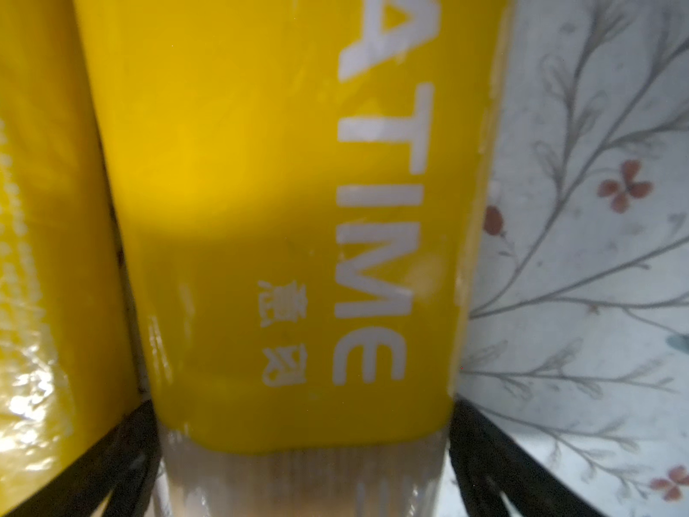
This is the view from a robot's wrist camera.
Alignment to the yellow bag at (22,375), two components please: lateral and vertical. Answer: 6.6 centimetres to the left, 3.3 centimetres up.
